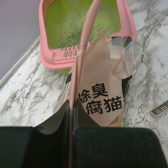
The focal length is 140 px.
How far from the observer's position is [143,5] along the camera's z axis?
519 millimetres

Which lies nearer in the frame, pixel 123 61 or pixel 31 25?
pixel 123 61

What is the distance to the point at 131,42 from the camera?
0.24 metres

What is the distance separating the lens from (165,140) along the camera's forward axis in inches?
11.90

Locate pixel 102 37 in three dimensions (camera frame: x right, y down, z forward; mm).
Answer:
(23, -59, 174)

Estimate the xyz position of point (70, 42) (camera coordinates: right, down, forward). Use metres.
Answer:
(-0.052, -0.155, 0.514)

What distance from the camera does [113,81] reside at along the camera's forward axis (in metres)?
0.20

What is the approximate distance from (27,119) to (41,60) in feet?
0.61

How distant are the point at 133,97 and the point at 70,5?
456mm

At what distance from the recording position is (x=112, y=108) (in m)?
0.22

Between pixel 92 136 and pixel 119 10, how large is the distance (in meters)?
0.40

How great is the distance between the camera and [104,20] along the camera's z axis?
52.8 centimetres

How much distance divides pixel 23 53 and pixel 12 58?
0.170 feet

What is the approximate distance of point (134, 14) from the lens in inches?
20.06

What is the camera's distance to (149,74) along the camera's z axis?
0.38 m

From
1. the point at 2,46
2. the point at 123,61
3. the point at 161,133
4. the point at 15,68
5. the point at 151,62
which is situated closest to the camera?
the point at 123,61

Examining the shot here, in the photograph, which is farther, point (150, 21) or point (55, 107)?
point (150, 21)

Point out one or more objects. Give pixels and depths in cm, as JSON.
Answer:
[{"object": "bag", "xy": [101, 101], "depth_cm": 21.5}, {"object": "box", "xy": [47, 52], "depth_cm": 37.8}]
